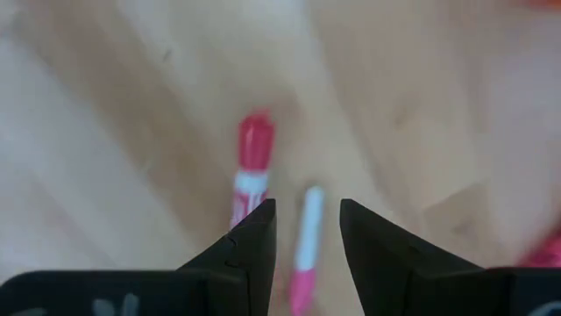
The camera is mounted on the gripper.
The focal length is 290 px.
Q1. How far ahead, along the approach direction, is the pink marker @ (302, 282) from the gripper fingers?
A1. Still 1.8 inches.

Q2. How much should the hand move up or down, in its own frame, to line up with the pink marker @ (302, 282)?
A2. Go 3.2 inches down.

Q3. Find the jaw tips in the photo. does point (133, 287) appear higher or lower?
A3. In the photo, point (133, 287) appears lower than the jaw tips.

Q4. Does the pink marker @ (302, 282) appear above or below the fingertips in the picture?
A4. The pink marker @ (302, 282) appears below the fingertips in the picture.

